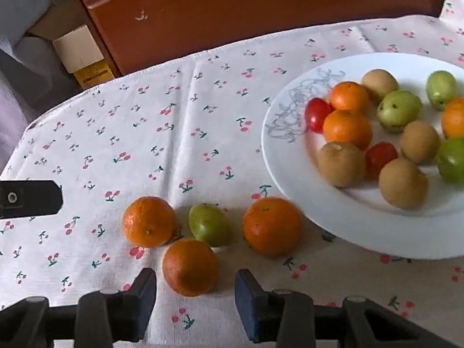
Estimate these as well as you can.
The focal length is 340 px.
Query: Given the white plate at (459,220), is the green fruit at (209,222) left or right of it in the image?
Result: left
Query: Direction check: does moving the cloth at (174,130) to the orange at (272,220) mean going left or right in the image?
Result: right
Query: Suppose the orange at (272,220) doesn't move. Would the cloth at (174,130) have to travel farther from the camera or closer to the camera to reach it?
Result: closer
Query: With respect to the white plate at (459,220), does the cloth at (174,130) appear down or up in the frame?
Result: up
Query: When the white plate at (459,220) is the comparison point, does the cloth at (174,130) sit closer to the camera or farther from it?
Result: farther
